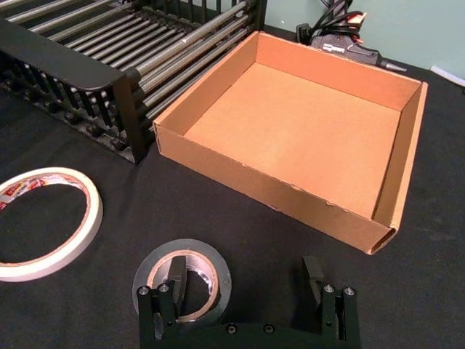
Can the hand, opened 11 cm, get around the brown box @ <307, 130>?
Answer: no
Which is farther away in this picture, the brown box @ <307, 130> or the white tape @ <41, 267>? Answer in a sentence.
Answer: From the camera's viewpoint, the farther of the brown box @ <307, 130> and the white tape @ <41, 267> is the brown box.
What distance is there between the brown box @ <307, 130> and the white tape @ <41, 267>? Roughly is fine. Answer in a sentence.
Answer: The vector from the brown box @ <307, 130> to the white tape @ <41, 267> has a length of 26 cm.
